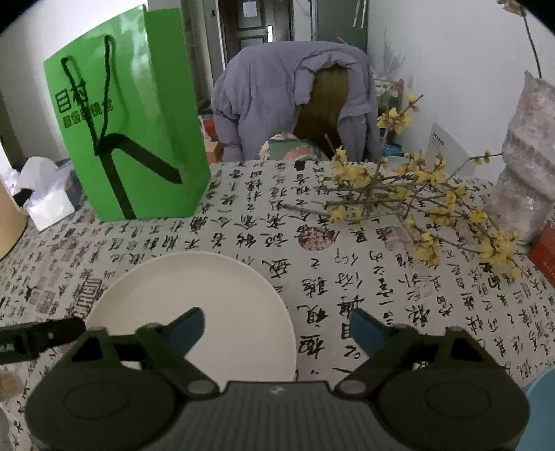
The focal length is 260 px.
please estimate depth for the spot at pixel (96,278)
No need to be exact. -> 27 cm
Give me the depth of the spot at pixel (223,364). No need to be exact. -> 20 cm
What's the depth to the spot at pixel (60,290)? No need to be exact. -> 26 cm
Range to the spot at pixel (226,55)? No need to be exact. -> 346 cm
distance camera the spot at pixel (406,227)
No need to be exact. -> 29 cm
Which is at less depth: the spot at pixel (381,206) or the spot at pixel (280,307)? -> The spot at pixel (280,307)
